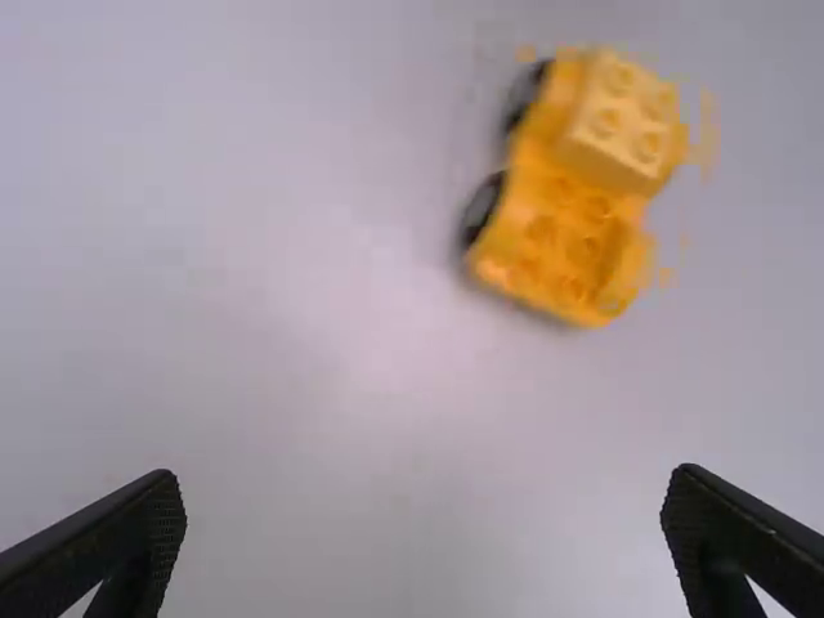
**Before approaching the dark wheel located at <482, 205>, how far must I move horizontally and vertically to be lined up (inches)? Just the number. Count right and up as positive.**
[0.7, 1.3]

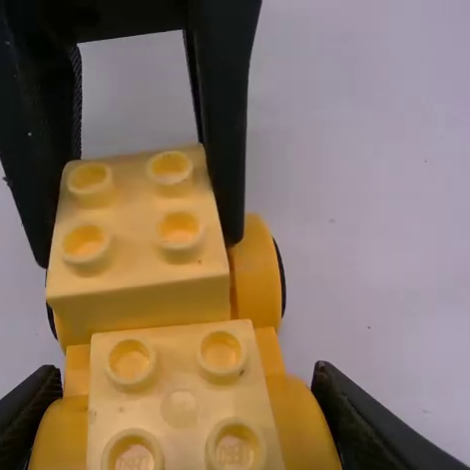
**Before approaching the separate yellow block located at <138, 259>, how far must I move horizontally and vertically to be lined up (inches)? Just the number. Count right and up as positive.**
[-0.4, 1.5]

